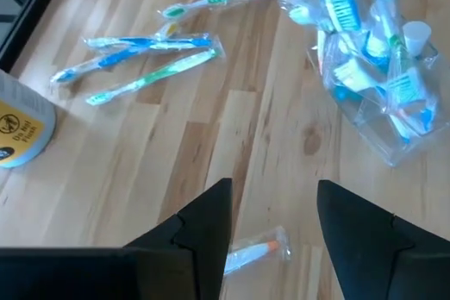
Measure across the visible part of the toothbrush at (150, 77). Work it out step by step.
Real size ≈ 18.5 cm
Edge pixels: (89, 103), (219, 50)
Size in pixels = √((219 − 89)² + (103 − 50)²) = 140 px
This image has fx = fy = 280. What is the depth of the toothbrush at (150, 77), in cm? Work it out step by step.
Distance from the camera = focal length × real size / size in pixels = 280 × 18.5 / 140 = 37.0 cm
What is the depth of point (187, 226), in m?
0.068
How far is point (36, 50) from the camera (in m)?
0.441
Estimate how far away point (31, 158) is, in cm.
36.1
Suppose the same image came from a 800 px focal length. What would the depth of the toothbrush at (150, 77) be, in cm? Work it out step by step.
Distance from the camera = focal length × real size / size in pixels = 800 × 18.5 / 140 = 105.7 cm
